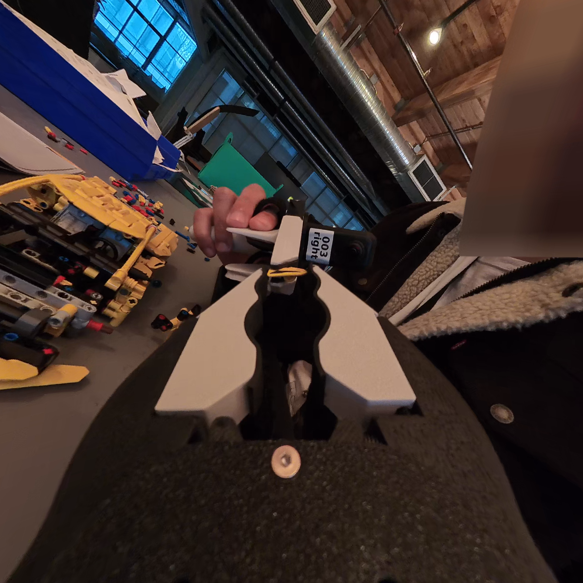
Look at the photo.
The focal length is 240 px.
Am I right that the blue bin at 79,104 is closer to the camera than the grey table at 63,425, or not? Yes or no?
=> no
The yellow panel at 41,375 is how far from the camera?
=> 0.13 m
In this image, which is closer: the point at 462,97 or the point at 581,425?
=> the point at 581,425
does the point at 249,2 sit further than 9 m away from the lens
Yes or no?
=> no
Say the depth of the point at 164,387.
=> 0.07 m
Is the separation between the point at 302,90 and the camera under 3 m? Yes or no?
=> no
